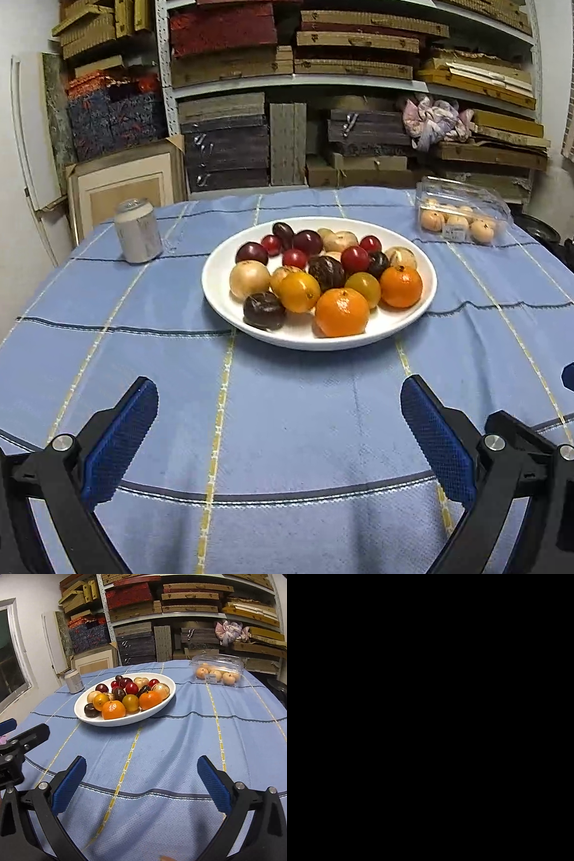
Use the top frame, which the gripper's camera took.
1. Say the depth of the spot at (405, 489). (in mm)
I'd say 161 millimeters.
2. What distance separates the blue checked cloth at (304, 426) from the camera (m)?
0.210 meters, roughly.
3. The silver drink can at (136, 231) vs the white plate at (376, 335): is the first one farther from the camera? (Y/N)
Y
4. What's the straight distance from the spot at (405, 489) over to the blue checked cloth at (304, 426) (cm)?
The distance is about 8.9 centimeters.
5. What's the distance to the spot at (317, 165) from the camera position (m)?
Around 1.377 meters.
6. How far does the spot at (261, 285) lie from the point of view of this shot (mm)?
Its depth is about 310 millimeters.
